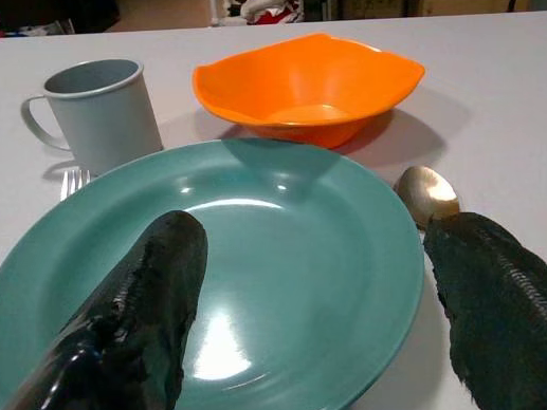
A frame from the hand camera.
Operator: Give me the range from the camera to the spot at pixel (542, 278). [cm]
Robot: 6.7 centimeters
Operator: I need to know which of the spot at pixel (180, 237) and the spot at pixel (397, 259) is farther from the camera.
Robot: the spot at pixel (397, 259)
Operator: Camera-to-spot at pixel (493, 151) range (cm)?
Robot: 33.3 centimeters
Operator: Using depth, how far is the spot at pixel (542, 278) from the spot at pixel (500, 303) (cm)?
Robot: 0.8 centimeters
Operator: Of the spot at pixel (416, 390) and the spot at pixel (359, 73), is the latter farther from the camera?
Robot: yes
